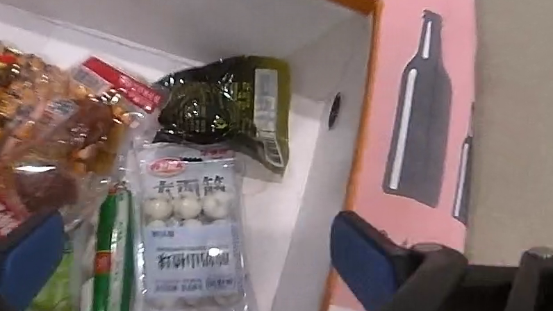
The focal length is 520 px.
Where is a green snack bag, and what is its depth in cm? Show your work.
Position in the image: (235, 101)
Edge pixels: (162, 111), (288, 116)
Span in pixels = √((288 - 162)² + (116 - 111)²) = 126 px
Real span ≈ 8.2 cm
Depth = focal length · real span / span in pixels = 520 · 8.2 / 126 = 33.8 cm
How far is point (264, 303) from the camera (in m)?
0.29
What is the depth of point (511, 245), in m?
0.32
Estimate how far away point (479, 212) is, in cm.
33.3
